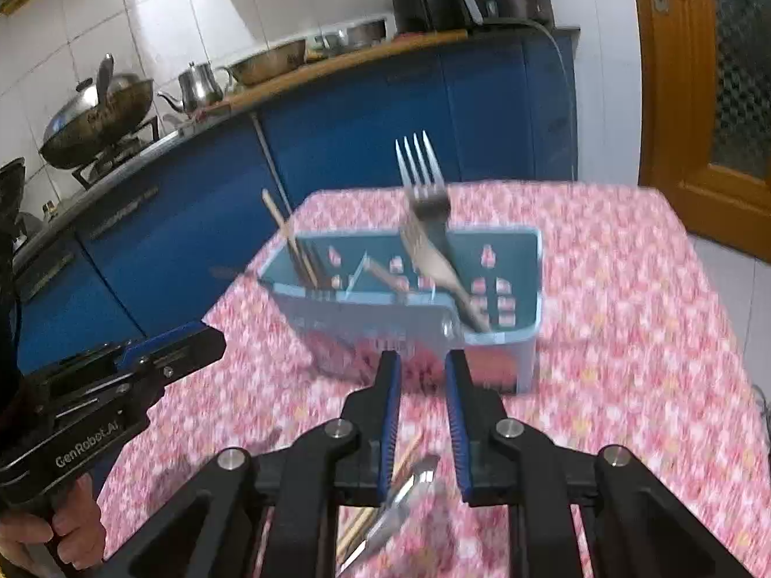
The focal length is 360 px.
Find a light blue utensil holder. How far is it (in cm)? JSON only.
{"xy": [349, 325], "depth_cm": 22.5}
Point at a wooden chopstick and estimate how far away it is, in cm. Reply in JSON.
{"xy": [365, 513], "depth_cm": 19.1}
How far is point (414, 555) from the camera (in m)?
0.165
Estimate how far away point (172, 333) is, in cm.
15.8
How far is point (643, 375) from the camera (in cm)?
22.8
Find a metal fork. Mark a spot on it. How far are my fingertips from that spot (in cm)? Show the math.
Where the fingertips would meet: at (422, 369), depth: about 12.9 cm
Metal fork: at (426, 202), depth: about 22.2 cm
Forward = object depth - fingertip depth = 22.2 - 12.9 = 9.3 cm
Right of the fingertips: about 0.3 cm
Down from the fingertips: about -8.0 cm
Total distance = sqrt(forward^2 + right^2 + down^2) = sqrt(9.3^2 + 0.3^2 + (-8.0)^2) = 12.3 cm
